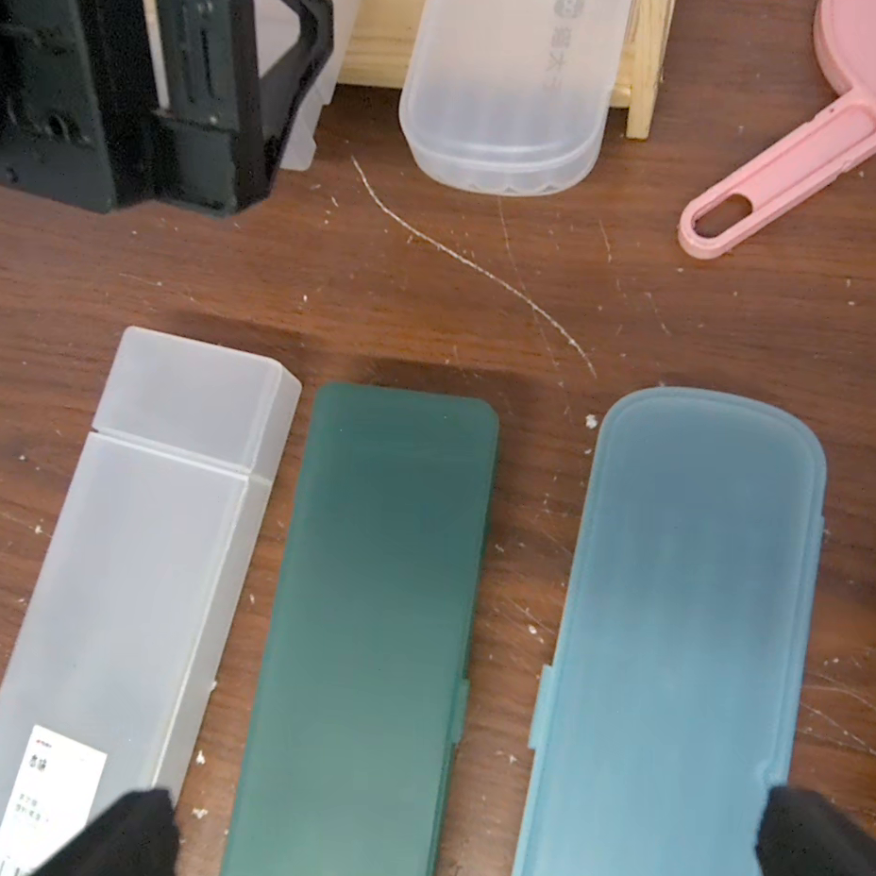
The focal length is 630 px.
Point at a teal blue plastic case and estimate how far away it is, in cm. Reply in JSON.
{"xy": [674, 675], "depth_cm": 20.8}
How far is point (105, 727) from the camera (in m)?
0.234
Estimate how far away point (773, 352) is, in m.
0.238
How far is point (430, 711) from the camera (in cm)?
21.2
